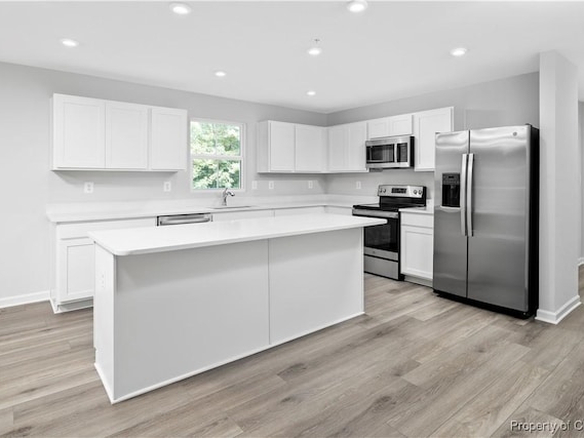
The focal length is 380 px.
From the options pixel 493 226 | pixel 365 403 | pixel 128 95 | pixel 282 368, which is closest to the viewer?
pixel 365 403

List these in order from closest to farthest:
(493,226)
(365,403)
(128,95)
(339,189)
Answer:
1. (365,403)
2. (493,226)
3. (128,95)
4. (339,189)

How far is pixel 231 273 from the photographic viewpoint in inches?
99.6

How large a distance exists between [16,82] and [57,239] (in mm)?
1630

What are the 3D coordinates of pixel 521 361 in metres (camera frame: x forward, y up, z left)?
(2.58, -0.98, -1.58)

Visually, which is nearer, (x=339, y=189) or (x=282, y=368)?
(x=282, y=368)

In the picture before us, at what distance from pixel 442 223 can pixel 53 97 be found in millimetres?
4065

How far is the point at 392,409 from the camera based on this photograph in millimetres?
2034

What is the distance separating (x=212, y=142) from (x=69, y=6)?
2.67 metres

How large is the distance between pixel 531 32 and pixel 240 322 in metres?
3.10

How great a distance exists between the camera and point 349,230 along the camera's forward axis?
3283 mm

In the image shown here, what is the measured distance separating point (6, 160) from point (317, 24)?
3.21 m

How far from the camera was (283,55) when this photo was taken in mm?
3449

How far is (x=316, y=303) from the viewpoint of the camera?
3.06 m

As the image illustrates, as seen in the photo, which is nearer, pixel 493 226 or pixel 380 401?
pixel 380 401

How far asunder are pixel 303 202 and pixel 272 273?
3.35 m

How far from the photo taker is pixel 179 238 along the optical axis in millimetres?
2278

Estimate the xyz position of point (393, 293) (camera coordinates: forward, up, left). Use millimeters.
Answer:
(4131, -824, -1117)

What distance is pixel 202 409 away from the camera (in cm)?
203

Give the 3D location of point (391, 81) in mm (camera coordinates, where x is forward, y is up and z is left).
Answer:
(4330, 1585, -1147)

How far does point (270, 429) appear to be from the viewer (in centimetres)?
187

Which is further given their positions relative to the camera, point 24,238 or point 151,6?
point 24,238

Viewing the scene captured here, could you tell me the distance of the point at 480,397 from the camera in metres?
2.14
